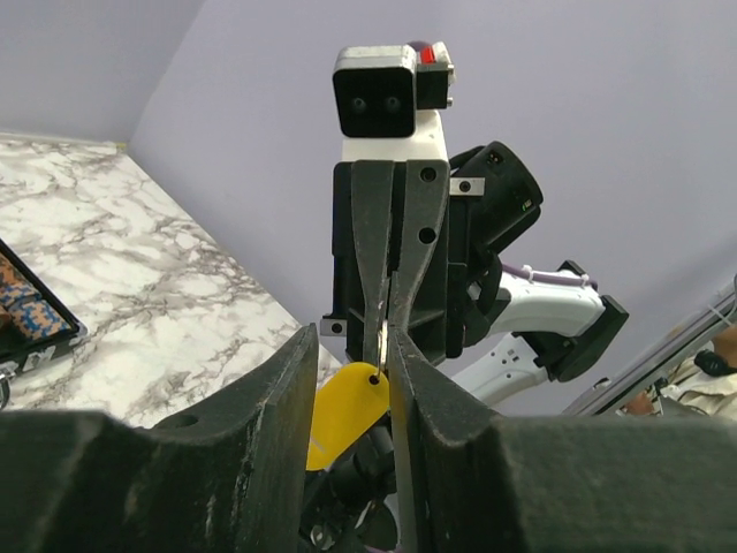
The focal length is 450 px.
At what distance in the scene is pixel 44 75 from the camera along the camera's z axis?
728mm

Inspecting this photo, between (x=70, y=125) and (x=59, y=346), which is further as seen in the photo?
(x=70, y=125)

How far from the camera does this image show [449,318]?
0.772 ft

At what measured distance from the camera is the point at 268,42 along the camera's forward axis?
0.835m

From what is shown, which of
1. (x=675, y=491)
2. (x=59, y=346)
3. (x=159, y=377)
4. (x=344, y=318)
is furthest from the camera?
(x=159, y=377)

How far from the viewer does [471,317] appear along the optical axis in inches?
13.35

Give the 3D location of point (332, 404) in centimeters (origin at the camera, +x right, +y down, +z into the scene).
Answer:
(-1.4, 4.4, 16.2)

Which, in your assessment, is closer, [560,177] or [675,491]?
[675,491]

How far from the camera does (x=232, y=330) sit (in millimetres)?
744

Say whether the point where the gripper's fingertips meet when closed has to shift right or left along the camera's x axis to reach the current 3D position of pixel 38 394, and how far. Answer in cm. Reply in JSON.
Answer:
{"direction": "left", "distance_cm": 34.1}

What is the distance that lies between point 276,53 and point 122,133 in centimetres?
38.3

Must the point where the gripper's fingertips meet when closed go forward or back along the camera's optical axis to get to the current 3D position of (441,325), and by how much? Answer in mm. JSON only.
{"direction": "forward", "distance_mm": 80}

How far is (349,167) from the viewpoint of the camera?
233 mm

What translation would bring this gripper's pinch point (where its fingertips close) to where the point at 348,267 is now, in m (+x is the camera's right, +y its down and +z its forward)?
(-0.006, -0.026, 0.087)

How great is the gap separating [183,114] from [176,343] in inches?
20.86

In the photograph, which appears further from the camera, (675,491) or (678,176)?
(678,176)

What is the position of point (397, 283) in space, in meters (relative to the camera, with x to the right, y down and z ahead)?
(0.011, 0.001, 0.192)

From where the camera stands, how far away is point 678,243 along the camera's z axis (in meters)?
0.703

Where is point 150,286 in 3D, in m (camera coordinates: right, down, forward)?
(-0.341, 0.007, 0.690)

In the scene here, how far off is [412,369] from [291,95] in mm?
843

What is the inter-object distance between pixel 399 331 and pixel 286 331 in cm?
72.8

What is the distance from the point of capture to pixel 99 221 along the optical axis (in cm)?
72.4

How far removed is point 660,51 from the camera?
2.134ft

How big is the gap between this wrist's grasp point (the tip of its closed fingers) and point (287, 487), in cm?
6.2

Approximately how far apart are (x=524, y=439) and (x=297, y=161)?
2.907 feet

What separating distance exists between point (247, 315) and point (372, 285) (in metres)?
0.651

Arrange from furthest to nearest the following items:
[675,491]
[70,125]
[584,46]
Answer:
[70,125], [584,46], [675,491]
